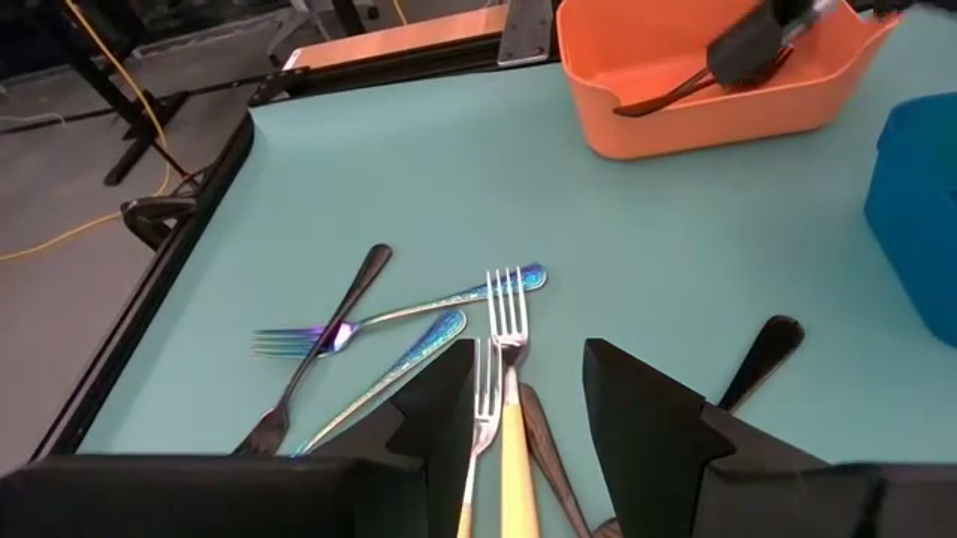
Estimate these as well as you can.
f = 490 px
If every pixel's x is replaced by the image width minus x, which side of the dark fork at column 263, row 440 does the dark spoon at column 779, row 338 land on, right or left? left
Picture this frame reflected across its vertical center line. On which side of the dark fork at column 263, row 440, left or right, does the silver fork at column 486, row 408 land? left
Suppose the image is rotated 180 degrees. Which of the dark fork at column 263, row 440 or the dark spoon at column 779, row 338 would end up nearer the bottom edge? the dark spoon
With the camera looking straight north, which compass direction, east or west, leads from the silver fork at column 486, row 408 toward the dark spoon at column 779, row 338? east
